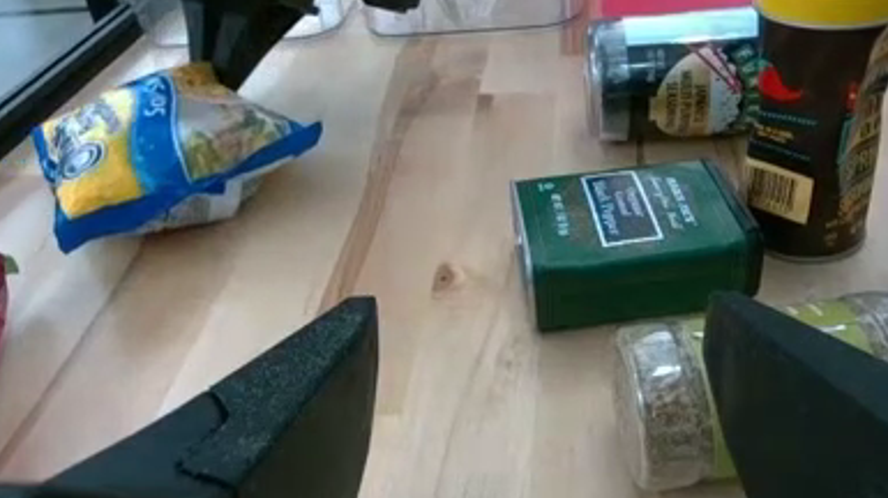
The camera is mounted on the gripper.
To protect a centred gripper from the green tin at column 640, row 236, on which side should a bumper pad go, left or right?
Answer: Right.
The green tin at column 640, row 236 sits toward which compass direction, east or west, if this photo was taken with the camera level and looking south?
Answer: West.
